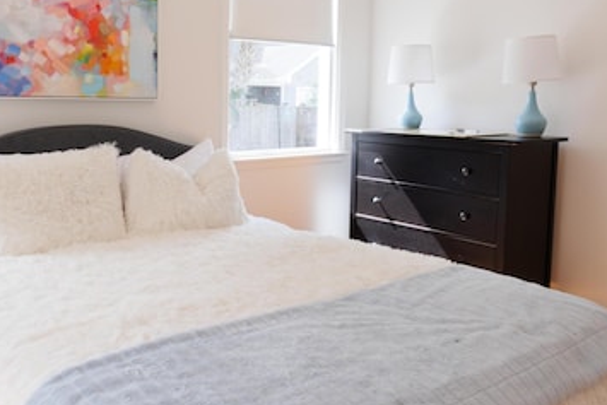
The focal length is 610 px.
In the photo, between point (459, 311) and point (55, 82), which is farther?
point (55, 82)

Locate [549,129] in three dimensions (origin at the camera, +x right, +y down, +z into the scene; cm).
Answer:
(134, -42, 349)

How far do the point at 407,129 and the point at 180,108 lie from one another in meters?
1.42

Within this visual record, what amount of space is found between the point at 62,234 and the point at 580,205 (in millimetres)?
2682

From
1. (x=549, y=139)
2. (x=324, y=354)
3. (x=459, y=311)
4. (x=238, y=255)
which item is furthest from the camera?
(x=549, y=139)

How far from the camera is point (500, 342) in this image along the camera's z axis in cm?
157

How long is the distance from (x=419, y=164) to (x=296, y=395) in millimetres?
2400

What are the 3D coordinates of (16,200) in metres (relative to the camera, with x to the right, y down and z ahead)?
(-1.09, -0.01, 2.20)

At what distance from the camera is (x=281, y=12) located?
12.1 ft

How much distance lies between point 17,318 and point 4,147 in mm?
1249

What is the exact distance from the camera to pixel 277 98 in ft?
12.7

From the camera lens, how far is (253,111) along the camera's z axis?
12.2ft

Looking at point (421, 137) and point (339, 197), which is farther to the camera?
point (339, 197)

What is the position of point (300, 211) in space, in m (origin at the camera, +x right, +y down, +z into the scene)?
(-0.03, 0.05, 3.98)

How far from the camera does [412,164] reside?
11.4 ft

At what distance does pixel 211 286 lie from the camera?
1870 millimetres

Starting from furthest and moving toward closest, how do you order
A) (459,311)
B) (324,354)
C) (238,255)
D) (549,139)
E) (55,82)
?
(549,139) > (55,82) > (238,255) > (459,311) > (324,354)

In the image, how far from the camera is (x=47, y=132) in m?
2.67

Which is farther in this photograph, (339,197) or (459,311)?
(339,197)

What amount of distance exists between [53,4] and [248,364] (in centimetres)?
209

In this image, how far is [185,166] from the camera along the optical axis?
9.73ft

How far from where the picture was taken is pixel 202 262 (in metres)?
2.15

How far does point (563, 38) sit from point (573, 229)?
1.04 meters
